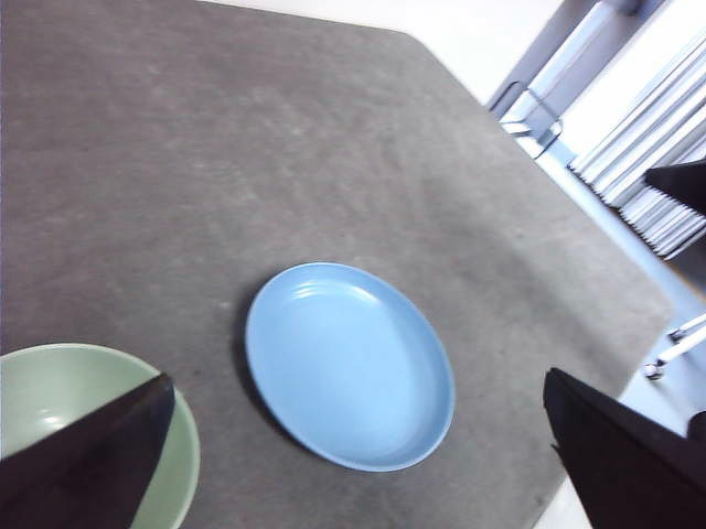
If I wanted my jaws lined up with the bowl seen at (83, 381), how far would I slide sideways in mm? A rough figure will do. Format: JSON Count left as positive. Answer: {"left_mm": 172}
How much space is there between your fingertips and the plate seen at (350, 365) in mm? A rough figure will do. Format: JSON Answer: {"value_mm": 335}
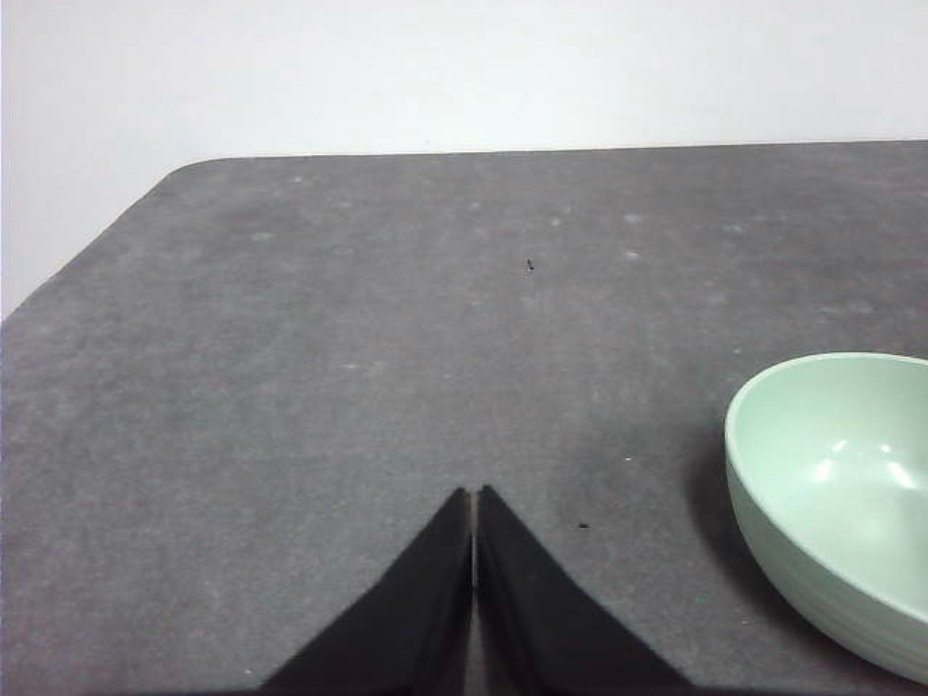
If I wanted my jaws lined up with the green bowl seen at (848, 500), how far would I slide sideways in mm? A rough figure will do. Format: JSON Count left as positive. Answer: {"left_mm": -154}
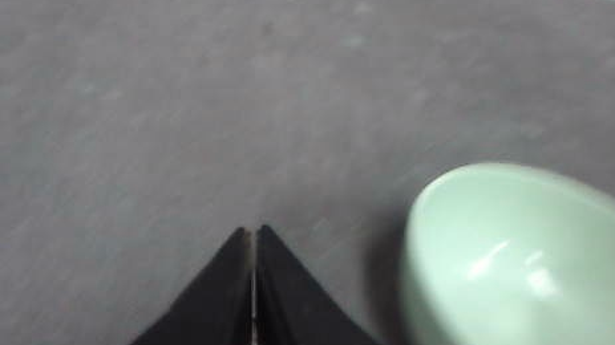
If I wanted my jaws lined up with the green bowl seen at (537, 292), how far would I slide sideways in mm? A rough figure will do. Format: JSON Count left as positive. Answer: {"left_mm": -137}
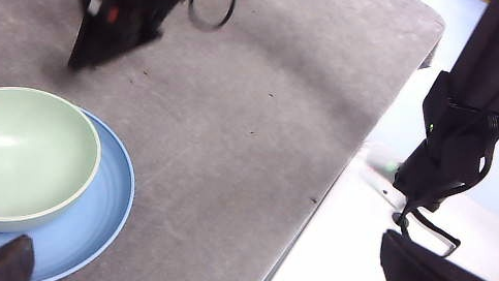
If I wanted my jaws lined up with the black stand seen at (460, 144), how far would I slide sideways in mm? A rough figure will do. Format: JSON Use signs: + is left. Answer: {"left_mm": -255}
